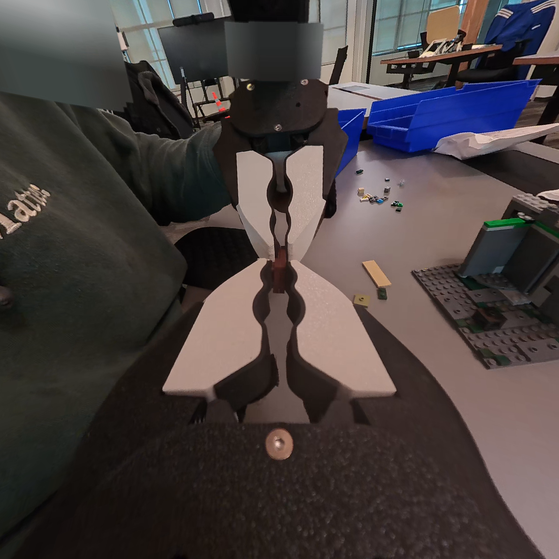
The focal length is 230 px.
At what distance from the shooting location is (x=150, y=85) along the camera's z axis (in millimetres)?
1070

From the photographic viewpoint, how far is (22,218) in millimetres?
142

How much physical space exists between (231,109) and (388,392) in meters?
0.202

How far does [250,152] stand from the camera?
0.171 m

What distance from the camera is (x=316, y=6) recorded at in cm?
489.9

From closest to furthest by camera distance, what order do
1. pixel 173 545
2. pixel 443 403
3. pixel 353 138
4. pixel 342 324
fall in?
1. pixel 173 545
2. pixel 443 403
3. pixel 342 324
4. pixel 353 138

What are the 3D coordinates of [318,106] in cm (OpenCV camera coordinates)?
(2.8, -12.4, 16.8)

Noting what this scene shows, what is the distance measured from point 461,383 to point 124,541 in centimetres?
23.6

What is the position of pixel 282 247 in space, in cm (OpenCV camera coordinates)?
(0.2, -2.3, 16.4)

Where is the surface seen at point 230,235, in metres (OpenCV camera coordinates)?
(-0.079, -0.070, 0.375)

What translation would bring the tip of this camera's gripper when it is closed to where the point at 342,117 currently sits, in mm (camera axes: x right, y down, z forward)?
(168, -422, 479)

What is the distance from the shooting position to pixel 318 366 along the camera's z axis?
7.0 cm

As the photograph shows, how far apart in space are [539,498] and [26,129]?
43.5 cm

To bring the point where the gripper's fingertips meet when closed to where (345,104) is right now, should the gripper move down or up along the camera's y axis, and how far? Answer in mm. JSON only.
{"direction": "up", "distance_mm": 704}

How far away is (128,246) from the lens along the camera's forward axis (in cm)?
22.6

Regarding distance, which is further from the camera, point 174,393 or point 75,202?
point 75,202

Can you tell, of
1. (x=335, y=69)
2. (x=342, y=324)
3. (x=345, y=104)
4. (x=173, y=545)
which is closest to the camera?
(x=173, y=545)

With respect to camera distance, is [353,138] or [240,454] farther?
[353,138]

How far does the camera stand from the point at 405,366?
7.0 cm

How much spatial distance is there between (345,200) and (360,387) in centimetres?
44.9

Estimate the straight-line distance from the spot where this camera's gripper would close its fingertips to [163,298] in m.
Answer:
0.155

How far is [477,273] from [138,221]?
0.376 metres

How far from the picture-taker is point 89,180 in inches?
8.54

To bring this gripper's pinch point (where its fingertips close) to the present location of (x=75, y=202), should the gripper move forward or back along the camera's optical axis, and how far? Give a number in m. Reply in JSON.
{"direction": "forward", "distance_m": 0.050}

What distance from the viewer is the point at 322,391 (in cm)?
6.7

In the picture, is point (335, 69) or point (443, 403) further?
point (335, 69)
